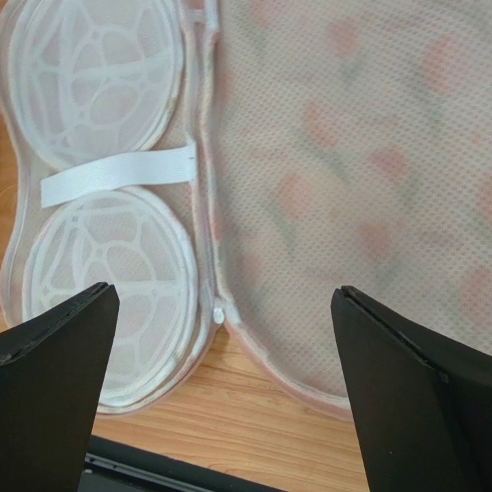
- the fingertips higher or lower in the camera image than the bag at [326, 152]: Lower
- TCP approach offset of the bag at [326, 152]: 12 cm
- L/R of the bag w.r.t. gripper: Right
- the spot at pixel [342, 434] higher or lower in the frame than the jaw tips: Lower
